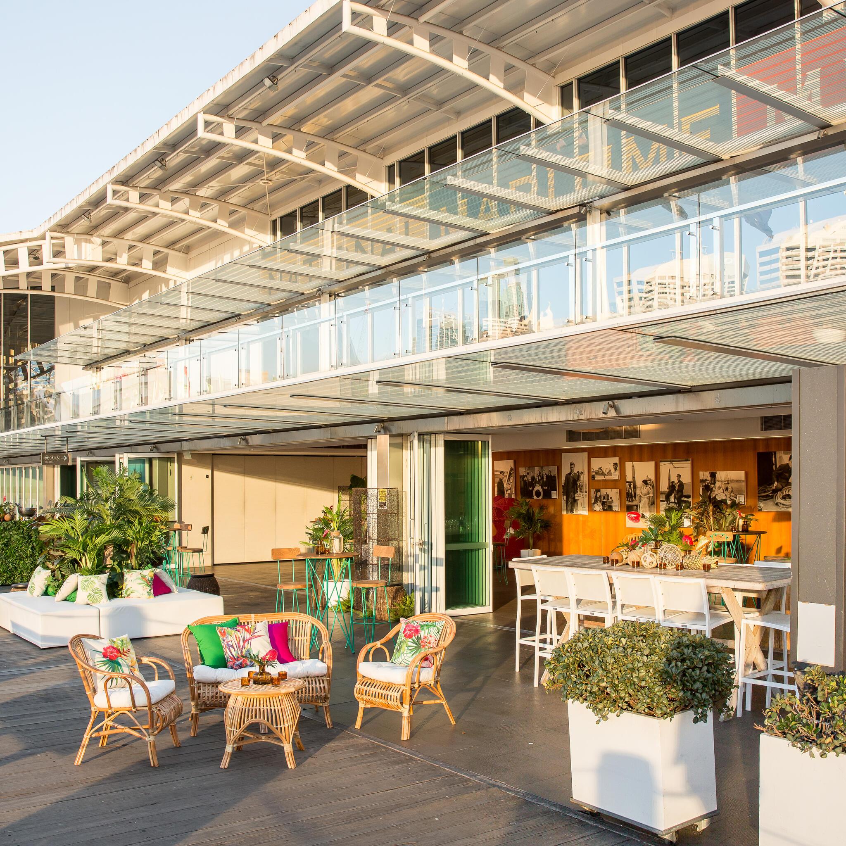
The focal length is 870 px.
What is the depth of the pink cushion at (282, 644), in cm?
699.2
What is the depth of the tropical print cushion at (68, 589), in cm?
1064.8
